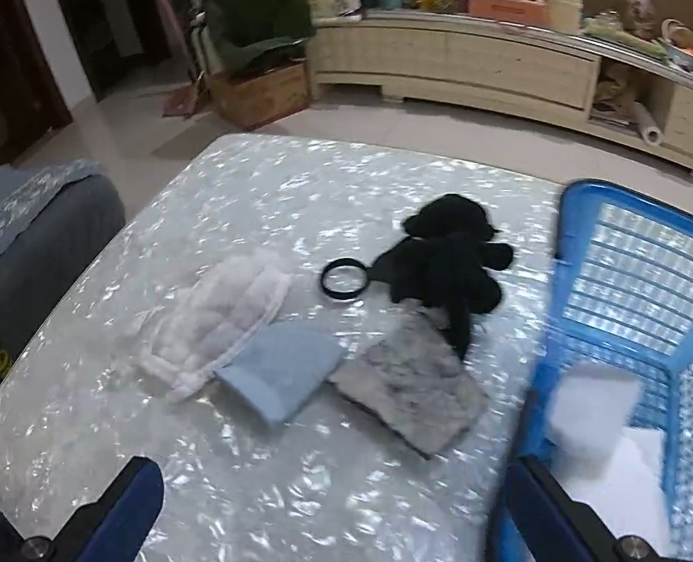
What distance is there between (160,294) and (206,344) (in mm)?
109

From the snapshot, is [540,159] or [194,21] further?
[194,21]

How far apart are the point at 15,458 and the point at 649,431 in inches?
20.52

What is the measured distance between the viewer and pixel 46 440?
0.932ft

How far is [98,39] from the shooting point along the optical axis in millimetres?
2773

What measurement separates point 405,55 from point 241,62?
1.978 ft

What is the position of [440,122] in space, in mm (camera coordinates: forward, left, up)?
(1460, -351, 604)

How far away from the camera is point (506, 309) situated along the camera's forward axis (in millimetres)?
336

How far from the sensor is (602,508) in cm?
16.4

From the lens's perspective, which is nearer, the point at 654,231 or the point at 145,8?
the point at 654,231

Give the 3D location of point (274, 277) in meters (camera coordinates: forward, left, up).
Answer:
(0.365, 0.063, 0.003)

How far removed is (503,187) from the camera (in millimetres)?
455

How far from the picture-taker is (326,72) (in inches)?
62.01

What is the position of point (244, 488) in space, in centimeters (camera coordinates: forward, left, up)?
(25.3, 7.0, -14.1)

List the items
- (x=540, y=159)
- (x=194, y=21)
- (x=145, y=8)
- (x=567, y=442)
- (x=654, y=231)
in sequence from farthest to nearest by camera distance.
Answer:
(x=145, y=8)
(x=194, y=21)
(x=540, y=159)
(x=654, y=231)
(x=567, y=442)

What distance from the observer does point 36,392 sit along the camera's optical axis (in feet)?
1.050

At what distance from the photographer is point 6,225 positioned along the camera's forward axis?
1.854 feet

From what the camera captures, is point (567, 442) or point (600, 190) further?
point (600, 190)

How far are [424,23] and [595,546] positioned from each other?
5.230 ft

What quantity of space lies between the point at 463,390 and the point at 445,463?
0.052 meters

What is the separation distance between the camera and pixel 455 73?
1.398 meters

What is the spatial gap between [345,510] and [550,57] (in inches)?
60.55

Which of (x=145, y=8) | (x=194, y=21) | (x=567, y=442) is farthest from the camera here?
(x=145, y=8)
